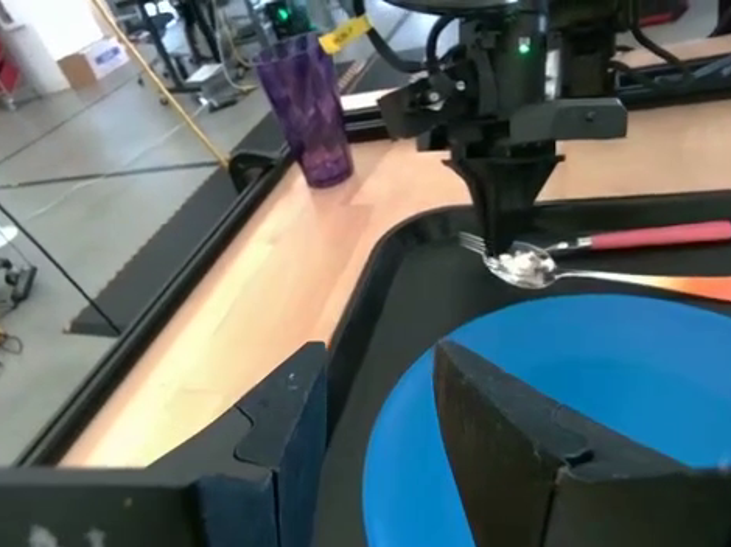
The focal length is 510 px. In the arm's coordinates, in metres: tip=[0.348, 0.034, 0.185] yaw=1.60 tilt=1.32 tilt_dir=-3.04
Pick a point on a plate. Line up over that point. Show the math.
Plate: at (643, 387)
Where the gripper would land: below the picture
Offset right in the picture: about 0.125 m
Offset up in the picture: about 0.125 m
Picture right, in the arm's axes = (cos(yaw), sin(yaw)) = (cos(1.60), sin(1.60)) = (-0.029, 1.000)
Picture up, in the arm's axes = (-sin(yaw), cos(yaw)) = (-1.000, -0.029)
Move = offset right * picture right + offset up * picture up = 0.125 * (-0.029, 1.000) + 0.125 * (-1.000, -0.029) = (-0.129, 0.121) m
Target = tip + move = (0.348, 0.034) + (-0.129, 0.121) = (0.219, 0.155) m
Length of the move = sqrt((-0.129)^2 + 0.121^2) = 0.177 m
Lined up before the move (within 0.02 m)? 0.177 >= 0.02, so no
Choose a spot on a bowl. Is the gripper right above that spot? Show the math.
Bowl: at (523, 268)
Where the gripper would land: below the picture
Offset right in the picture: about 0.092 m
Offset up in the picture: about 0.248 m
Picture right, in the arm's axes = (cos(yaw), sin(yaw)) = (cos(1.60), sin(1.60)) = (-0.029, 1.000)
Picture up, in the arm's axes = (-sin(yaw), cos(yaw)) = (-1.000, -0.029)
Move = offset right * picture right + offset up * picture up = 0.092 * (-0.029, 1.000) + 0.248 * (-1.000, -0.029) = (-0.251, 0.085) m
Target = tip + move = (0.348, 0.034) + (-0.251, 0.085) = (0.097, 0.119) m
Length of the move = sqrt((-0.251)^2 + 0.085^2) = 0.265 m
Lined up (within 0.02 m)? 0.265 >= 0.02, so no
